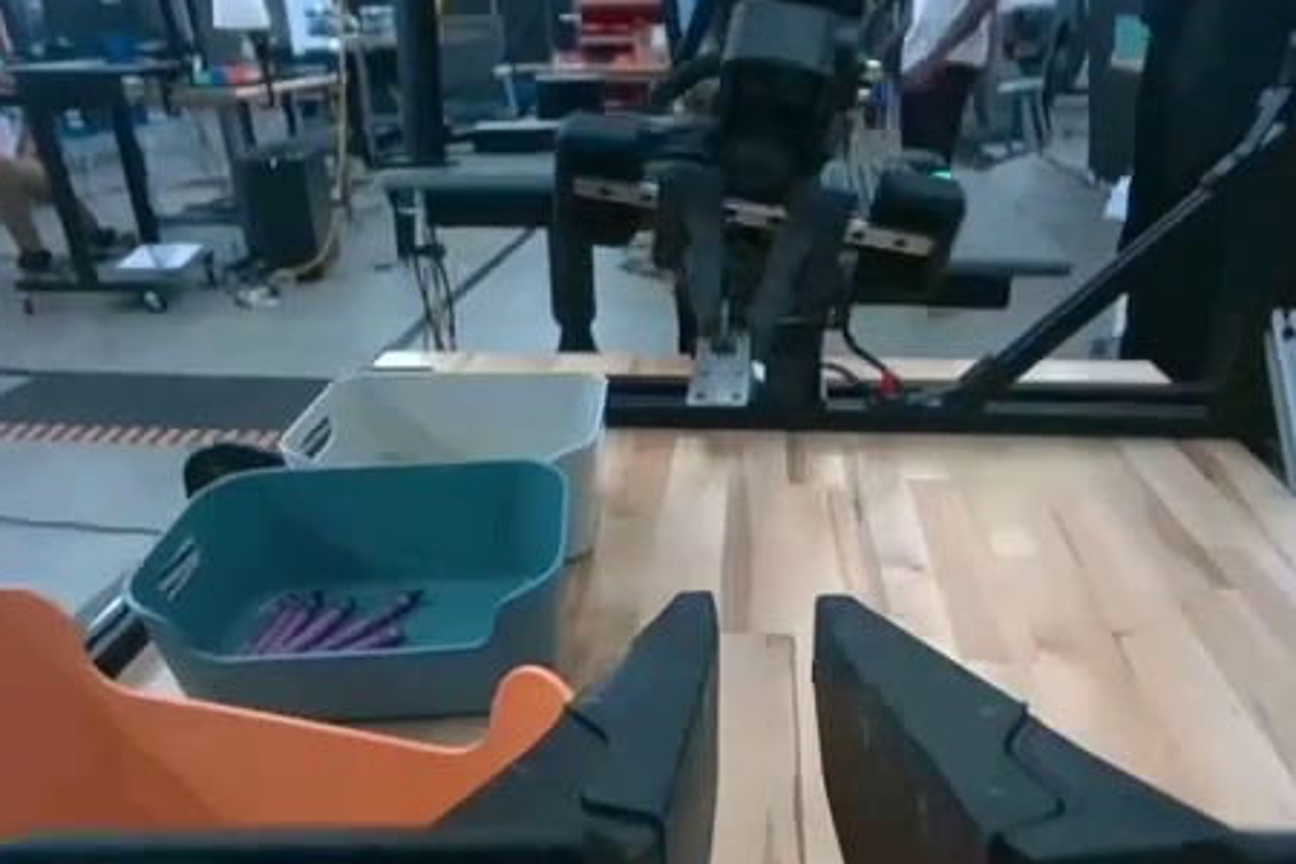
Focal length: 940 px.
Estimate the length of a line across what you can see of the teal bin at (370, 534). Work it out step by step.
Actual size ≈ 20.0 cm
Edges: (131, 603), (557, 585)
Size in pixels = √((557 − 131)² + (603 − 585)²) = 426 px
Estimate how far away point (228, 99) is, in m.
4.085
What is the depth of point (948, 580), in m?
0.567
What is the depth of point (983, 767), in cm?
6.6
